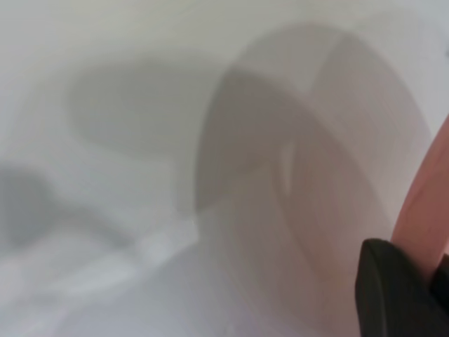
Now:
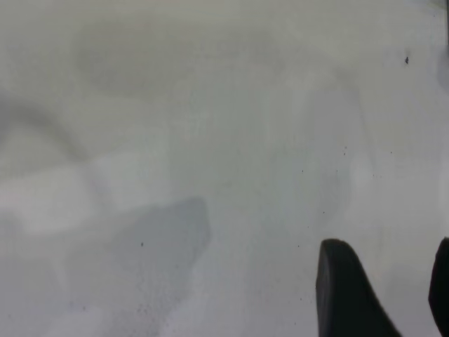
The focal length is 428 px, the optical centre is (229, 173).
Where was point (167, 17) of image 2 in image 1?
[236, 23]
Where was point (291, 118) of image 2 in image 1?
[354, 115]
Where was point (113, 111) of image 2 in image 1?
[198, 119]
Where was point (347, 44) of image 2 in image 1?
[394, 39]
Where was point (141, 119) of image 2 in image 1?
[222, 126]
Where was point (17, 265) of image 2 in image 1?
[128, 282]
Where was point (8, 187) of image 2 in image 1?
[114, 202]
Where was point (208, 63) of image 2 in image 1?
[275, 66]
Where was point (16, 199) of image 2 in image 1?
[121, 213]
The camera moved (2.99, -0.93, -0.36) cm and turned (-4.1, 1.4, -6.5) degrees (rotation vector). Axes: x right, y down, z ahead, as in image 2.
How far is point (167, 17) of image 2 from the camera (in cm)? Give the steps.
Same point in image 1: (236, 23)
Lens distortion: small
With the camera's turn undone = (236, 23) rotated by (4.1, -1.4, 6.5) degrees = (245, -11)
Shift in x = 245 - 167 = 78 px
Pixels from centre = 245 - 229 = 16 px
Depth = (focal length * move right - pixels from centre * move ahead) / shift = (428 * 2.99 - 16 * (-0.36)) / 78 = (1279.72 - (-5.76)) / 78 = 1285.48 / 78 = 16.5 cm
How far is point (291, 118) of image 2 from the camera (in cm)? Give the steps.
Same point in image 1: (354, 115)
Lens distortion: small
With the camera's turn undone = (354, 115) rotated by (4.1, -1.4, 6.5) degrees = (352, 98)
Shift in x = 352 - 291 = 61 px
Pixels from centre = 352 - 229 = 123 px
Depth = (focal length * move right - pixels from centre * move ahead) / shift = (428 * 2.99 - 123 * (-0.36)) / 61 = (1279.72 - (-44.28)) / 61 = 1324 / 61 = 21.7 cm
